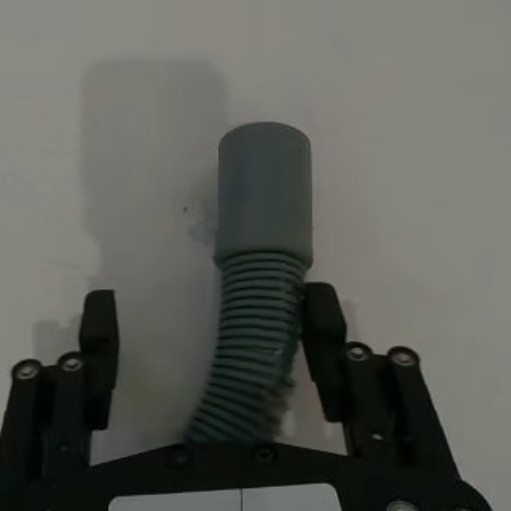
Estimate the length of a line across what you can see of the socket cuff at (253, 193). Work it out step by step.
Physical span ≈ 2.4 cm
Edge pixels: (219, 192), (311, 195)
Apparent span = √((311 − 219)² + (195 − 192)²) = 92 px
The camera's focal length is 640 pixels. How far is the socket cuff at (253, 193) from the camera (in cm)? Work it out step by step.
Depth = focal length × physical span / apparent span = 640 × 2.4 / 92 = 16.7 cm
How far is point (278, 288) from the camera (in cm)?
16.1
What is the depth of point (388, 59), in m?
0.221
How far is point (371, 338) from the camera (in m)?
0.185
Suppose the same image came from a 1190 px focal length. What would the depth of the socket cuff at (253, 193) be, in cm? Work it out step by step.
Depth = focal length × physical span / apparent span = 1190 × 2.4 / 92 = 31.0 cm
